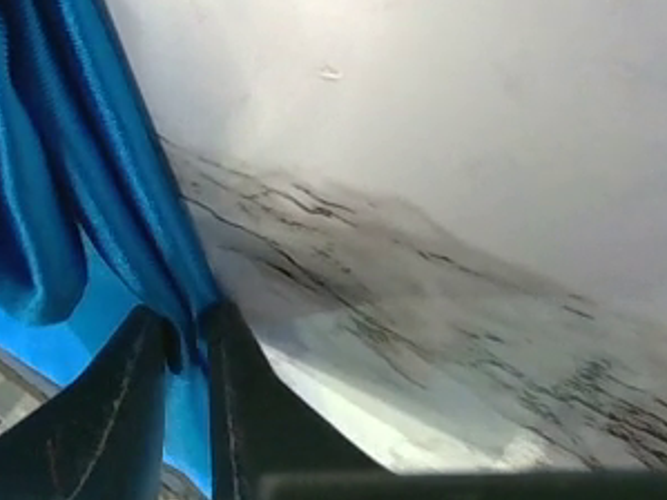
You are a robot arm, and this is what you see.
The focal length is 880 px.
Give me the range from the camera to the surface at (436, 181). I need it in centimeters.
Maybe 8.2 centimeters.

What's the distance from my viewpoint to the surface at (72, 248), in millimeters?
About 115 millimeters from the camera.

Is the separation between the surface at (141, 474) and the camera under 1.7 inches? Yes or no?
no

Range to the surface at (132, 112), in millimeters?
Roughly 103 millimeters.

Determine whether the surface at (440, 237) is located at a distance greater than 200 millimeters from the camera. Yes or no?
no

